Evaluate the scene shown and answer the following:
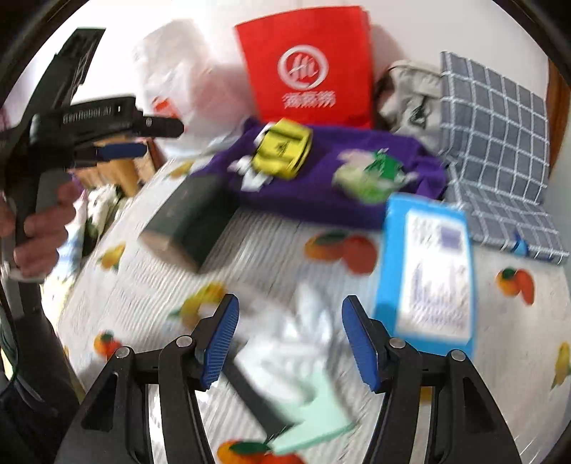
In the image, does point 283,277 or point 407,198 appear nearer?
point 407,198

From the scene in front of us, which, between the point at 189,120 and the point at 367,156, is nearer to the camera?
the point at 367,156

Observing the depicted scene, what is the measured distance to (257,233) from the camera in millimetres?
282

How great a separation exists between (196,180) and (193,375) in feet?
0.892

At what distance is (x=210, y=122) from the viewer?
37.7 centimetres

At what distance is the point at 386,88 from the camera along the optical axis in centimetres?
32.2

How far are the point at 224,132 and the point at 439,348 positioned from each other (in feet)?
1.596

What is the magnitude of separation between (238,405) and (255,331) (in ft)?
0.256

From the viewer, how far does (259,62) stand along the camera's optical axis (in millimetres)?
303

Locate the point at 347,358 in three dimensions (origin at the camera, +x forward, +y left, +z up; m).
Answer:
(0.172, -0.051, -0.103)

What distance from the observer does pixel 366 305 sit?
7.92 inches

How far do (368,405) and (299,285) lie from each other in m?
0.139

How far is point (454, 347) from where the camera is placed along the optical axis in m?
0.109

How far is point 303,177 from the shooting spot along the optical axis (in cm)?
33.0

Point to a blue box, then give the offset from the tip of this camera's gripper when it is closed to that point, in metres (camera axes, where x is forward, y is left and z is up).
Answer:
(425, 271), offset (0.019, -0.104, 0.014)

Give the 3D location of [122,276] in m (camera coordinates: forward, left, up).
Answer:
(0.278, 0.271, -0.054)

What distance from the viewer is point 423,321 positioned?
12.7 cm

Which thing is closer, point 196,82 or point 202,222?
point 202,222
